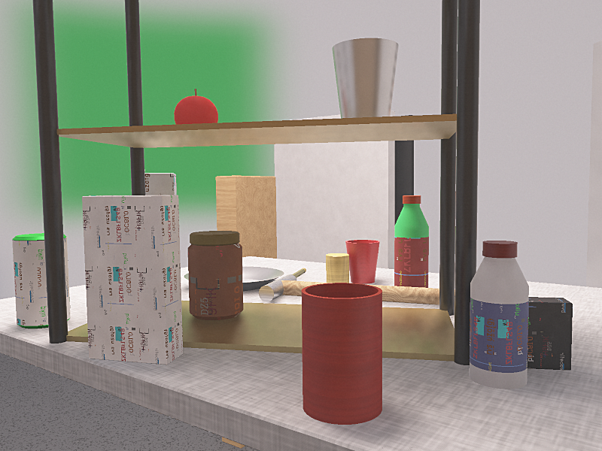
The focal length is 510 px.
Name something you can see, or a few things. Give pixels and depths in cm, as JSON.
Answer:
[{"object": "jar", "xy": [215, 275], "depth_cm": 66.9}, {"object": "box", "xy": [133, 277], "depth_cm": 52.9}, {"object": "bottle", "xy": [499, 319], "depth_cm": 45.1}]

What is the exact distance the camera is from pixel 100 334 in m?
0.544

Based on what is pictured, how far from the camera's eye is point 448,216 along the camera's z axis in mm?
706

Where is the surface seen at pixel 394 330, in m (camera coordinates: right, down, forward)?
(0.114, 0.128, 0.622)

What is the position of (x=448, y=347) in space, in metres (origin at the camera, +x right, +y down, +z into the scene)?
(0.160, 0.133, 0.553)

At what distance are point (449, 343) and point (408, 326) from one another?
0.250 feet

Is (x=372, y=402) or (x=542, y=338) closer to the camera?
(x=372, y=402)

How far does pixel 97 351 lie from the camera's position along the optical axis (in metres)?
0.546

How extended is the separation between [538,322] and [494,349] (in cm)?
7.7

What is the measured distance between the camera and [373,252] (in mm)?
952

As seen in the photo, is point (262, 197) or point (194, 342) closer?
point (194, 342)

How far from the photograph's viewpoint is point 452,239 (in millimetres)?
709

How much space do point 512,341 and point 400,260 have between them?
38.2 centimetres

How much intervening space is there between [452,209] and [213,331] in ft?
1.187

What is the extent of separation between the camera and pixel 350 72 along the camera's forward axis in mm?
619

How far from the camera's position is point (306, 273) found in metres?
1.087

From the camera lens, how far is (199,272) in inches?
26.45
